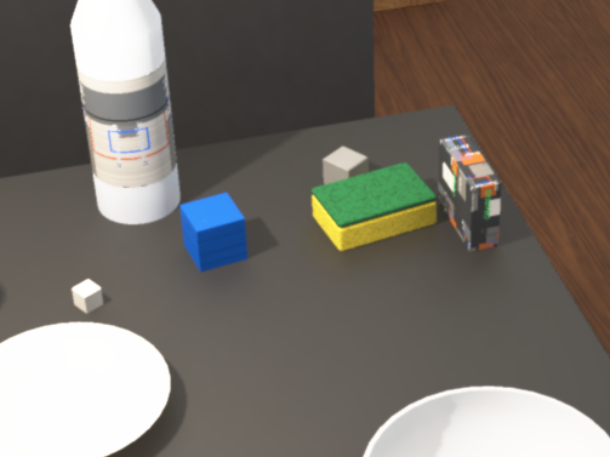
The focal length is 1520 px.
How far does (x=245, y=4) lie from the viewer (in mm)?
1795

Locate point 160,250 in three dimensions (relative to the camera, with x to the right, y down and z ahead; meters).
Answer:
(-0.127, 0.019, 1.350)

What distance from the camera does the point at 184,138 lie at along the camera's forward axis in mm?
1882

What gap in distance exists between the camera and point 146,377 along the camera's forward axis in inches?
47.01

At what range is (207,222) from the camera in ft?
4.287

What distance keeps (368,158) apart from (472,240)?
0.467 feet

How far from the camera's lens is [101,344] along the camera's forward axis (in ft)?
4.027

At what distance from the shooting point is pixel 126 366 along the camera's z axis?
121.0cm

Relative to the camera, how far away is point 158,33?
51.08 inches

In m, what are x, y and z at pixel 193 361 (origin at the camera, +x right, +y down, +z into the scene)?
(-0.090, 0.107, 1.227)

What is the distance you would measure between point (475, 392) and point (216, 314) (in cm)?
26.4

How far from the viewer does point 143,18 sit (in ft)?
4.201

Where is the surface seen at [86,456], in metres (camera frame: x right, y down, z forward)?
(-0.160, 0.167, 1.120)

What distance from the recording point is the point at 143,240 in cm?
136.3
